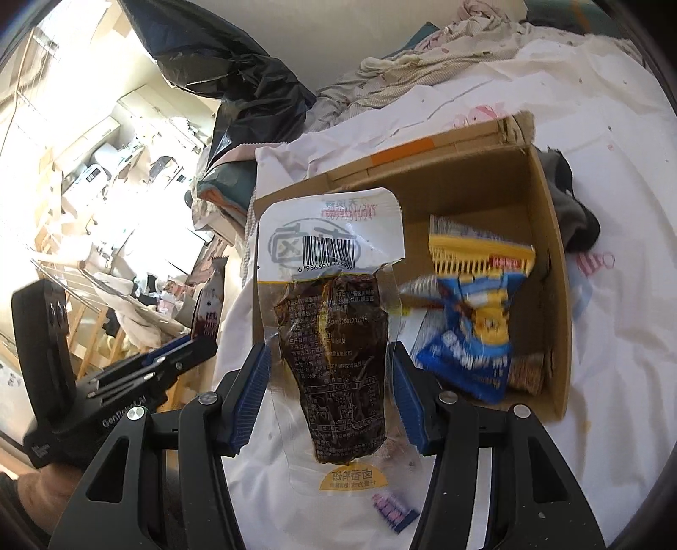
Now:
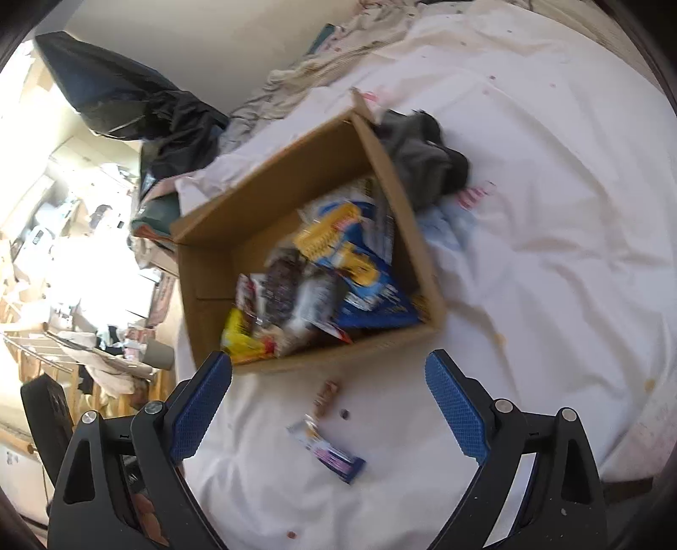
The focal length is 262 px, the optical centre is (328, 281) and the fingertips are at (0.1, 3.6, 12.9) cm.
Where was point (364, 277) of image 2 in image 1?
[485, 332]
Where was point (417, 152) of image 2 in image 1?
[557, 200]
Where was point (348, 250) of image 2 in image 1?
[498, 298]
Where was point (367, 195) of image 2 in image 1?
[510, 233]
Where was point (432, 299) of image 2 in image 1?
[566, 381]
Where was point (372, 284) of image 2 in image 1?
[492, 346]
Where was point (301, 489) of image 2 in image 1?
[339, 524]
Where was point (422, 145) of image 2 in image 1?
[559, 192]
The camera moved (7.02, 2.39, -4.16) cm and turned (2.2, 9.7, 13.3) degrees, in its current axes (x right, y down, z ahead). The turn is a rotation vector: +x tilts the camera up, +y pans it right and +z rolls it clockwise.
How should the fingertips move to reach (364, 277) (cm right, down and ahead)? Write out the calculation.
Match in image 1: (485, 332)
Lens distortion: too large to triangulate
Depth ≈ 21.2 cm
Right of the camera = (x - centre x) · depth / focal length = (364 - 328) · 21.2 / 262 = 2.9 cm
Down from the camera = (y - centre y) · depth / focal length = (277 - 281) · 21.2 / 262 = -0.3 cm
Offset = (right, down, depth) - fingertips = (2.9, -0.3, 21.2) - (0.1, 3.6, 12.9) = (2.8, -3.9, 8.3) cm
If I closed now, would that point be between the fingertips? no
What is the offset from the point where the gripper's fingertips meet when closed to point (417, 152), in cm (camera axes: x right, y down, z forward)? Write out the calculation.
Match in image 1: (557, 200)
Lens distortion: too large to triangulate
Depth ≈ 25.1 cm
Right of the camera ≈ 9.8 cm
Down from the camera ≈ -14.2 cm
Offset = (right, down, depth) - fingertips = (9.8, -14.2, 25.1) - (0.1, 3.6, 12.9) = (9.7, -17.8, 12.2) cm
If I closed now, would that point be between the fingertips? no
